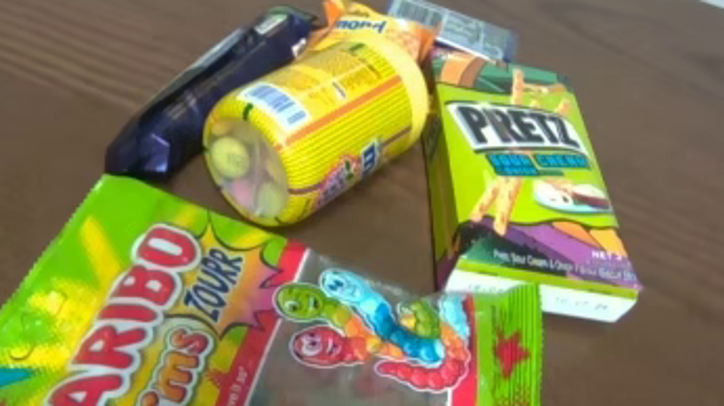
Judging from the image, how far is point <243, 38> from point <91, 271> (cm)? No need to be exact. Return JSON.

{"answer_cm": 15}

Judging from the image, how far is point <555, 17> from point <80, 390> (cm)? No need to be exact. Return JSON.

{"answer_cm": 41}

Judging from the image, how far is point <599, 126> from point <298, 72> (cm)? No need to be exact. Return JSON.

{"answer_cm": 21}

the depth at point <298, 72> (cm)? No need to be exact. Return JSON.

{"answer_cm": 28}

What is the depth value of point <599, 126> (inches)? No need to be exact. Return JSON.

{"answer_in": 16}

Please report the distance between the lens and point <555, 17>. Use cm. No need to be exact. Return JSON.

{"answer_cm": 49}

